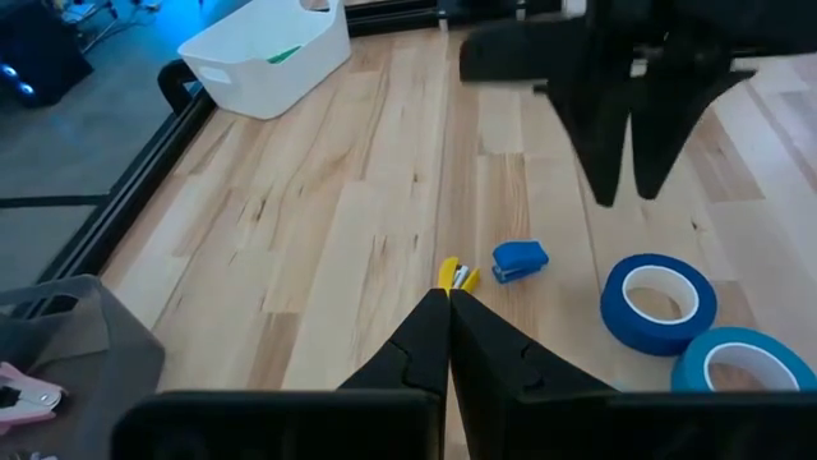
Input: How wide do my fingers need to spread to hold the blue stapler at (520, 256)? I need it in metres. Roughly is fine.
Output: I'd say 0.03 metres.
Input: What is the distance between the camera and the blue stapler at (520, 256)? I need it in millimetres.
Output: Maybe 298 millimetres.
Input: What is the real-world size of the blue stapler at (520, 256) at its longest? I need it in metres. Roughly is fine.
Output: around 0.04 metres
